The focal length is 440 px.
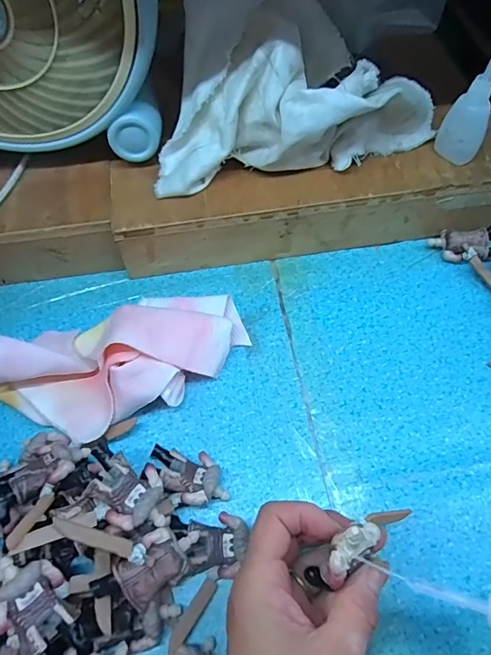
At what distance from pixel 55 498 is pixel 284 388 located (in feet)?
0.56

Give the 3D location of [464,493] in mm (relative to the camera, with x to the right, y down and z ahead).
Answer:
(149, 114, 303)

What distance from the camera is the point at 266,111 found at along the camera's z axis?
0.33m

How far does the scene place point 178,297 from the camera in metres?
0.37

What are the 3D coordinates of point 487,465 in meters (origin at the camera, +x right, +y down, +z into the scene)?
(0.170, 0.097, 0.312)

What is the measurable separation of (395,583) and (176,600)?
0.14 metres

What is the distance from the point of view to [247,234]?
372 millimetres

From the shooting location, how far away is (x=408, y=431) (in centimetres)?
32.4

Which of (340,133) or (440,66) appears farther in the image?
(440,66)

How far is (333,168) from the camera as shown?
1.215 feet

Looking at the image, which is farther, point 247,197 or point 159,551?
point 247,197

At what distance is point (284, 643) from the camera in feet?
0.65

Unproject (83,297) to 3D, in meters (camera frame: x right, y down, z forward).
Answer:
(-0.140, -0.026, 0.383)

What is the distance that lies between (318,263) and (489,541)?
24.4cm

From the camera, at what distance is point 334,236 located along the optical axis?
392mm

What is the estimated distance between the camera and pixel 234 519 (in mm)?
282

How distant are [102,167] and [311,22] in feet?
0.67

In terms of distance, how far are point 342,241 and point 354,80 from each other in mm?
126

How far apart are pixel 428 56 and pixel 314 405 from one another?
0.36m

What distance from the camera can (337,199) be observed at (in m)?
0.35

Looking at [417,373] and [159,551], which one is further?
[417,373]

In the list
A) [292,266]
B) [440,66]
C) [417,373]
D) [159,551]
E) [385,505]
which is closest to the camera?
[159,551]

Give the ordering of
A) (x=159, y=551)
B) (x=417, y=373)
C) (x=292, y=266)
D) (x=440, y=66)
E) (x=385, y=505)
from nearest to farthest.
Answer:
(x=159, y=551)
(x=385, y=505)
(x=417, y=373)
(x=292, y=266)
(x=440, y=66)
